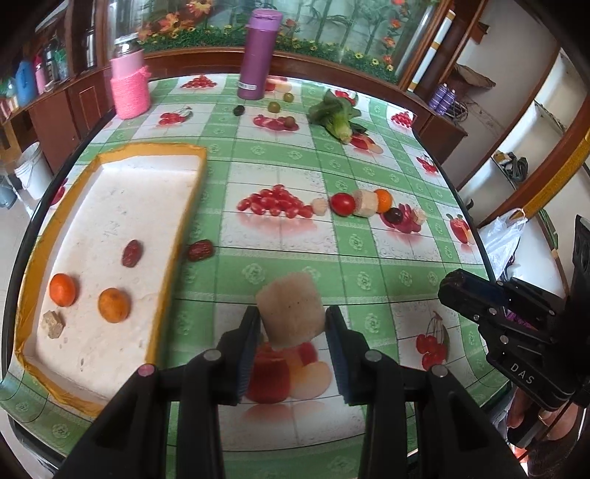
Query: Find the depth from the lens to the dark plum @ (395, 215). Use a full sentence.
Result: Measured from the camera, the dark plum @ (395, 215) is 29.8 cm away.
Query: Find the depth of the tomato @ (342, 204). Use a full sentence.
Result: Measured from the camera, the tomato @ (342, 204) is 27.2 cm away.
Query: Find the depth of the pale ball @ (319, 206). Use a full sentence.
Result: Measured from the camera, the pale ball @ (319, 206) is 27.3 cm away.
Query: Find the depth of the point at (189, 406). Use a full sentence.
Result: Measured from the camera, the point at (189, 406) is 5.1 cm away.
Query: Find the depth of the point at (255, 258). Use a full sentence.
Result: Measured from the camera, the point at (255, 258) is 23.3 cm away.
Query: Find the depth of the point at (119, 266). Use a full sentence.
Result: Measured from the camera, the point at (119, 266) is 18.7 cm away.
